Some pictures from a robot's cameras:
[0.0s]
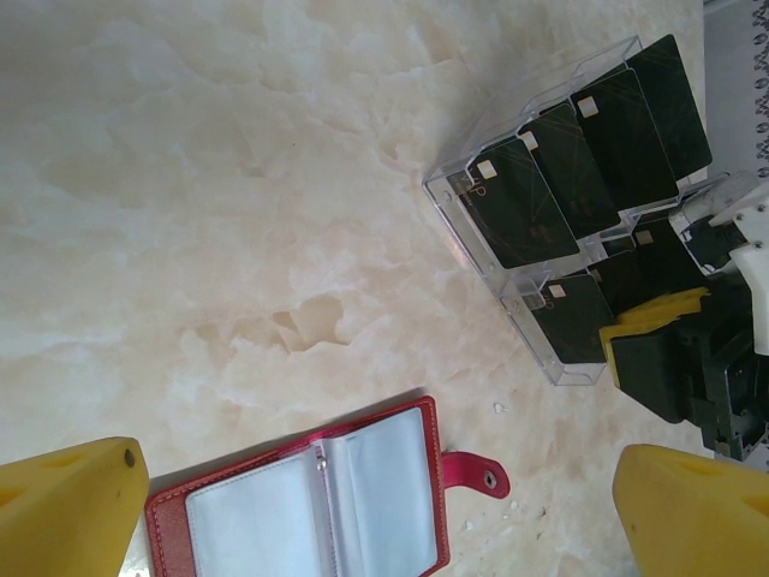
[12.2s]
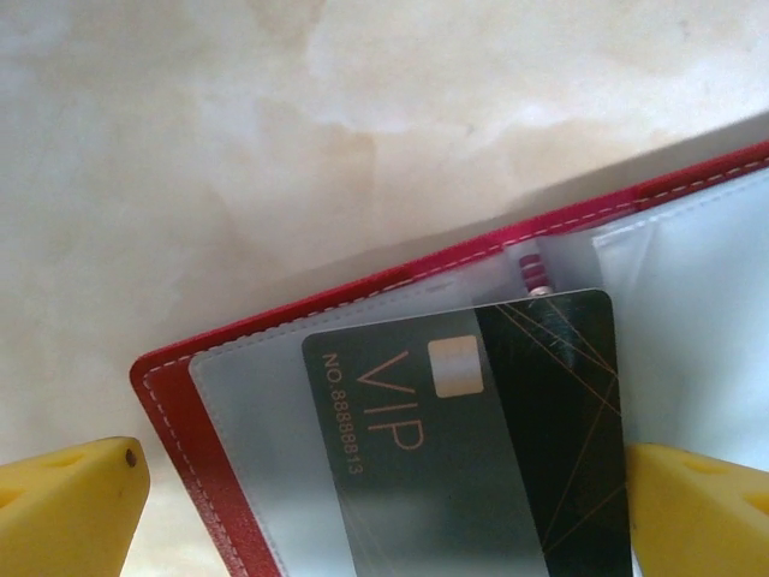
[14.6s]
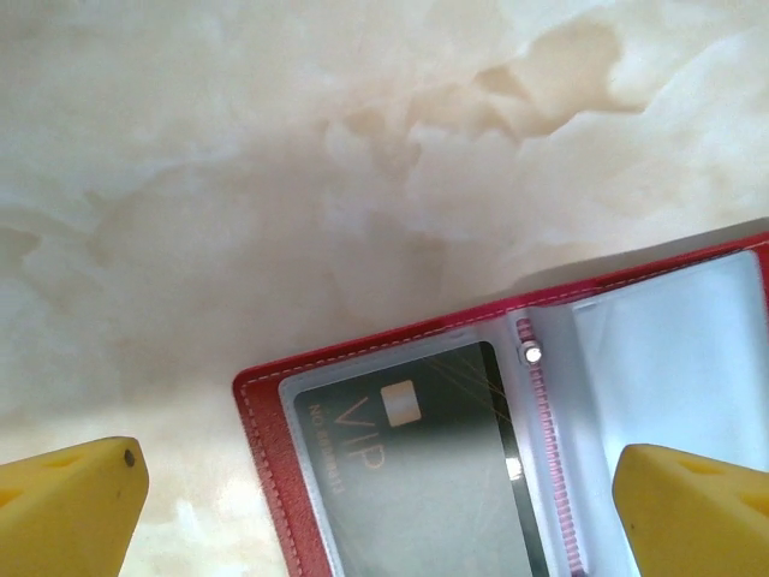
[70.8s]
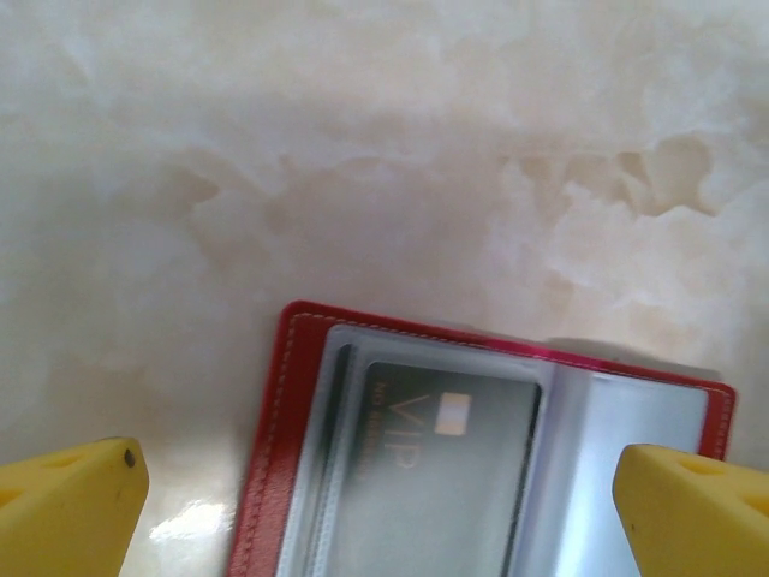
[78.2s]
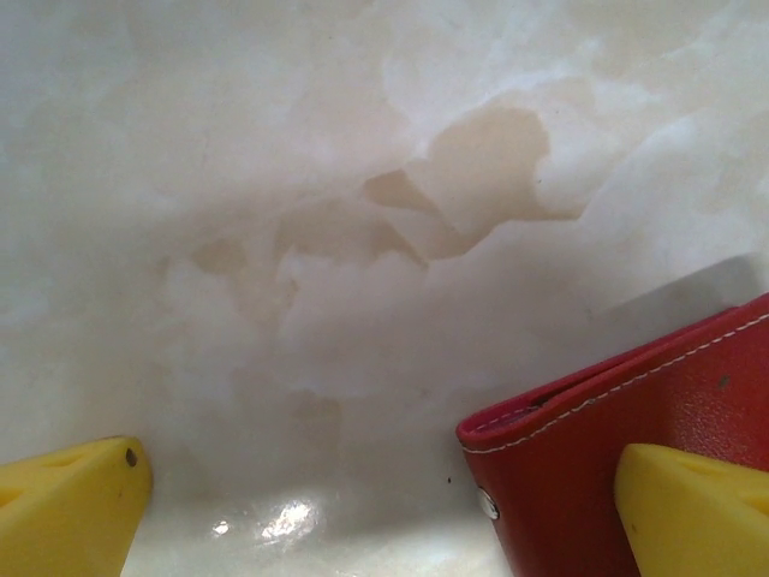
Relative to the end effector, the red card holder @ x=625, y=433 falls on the right.
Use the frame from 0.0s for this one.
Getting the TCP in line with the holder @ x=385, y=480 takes 0.1 inches to the right and 5.2 inches down.
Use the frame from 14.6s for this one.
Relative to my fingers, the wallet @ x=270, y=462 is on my left.
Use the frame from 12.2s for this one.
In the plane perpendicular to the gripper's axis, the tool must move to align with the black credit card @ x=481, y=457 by 0.7 inches to the right and 0.3 inches up.
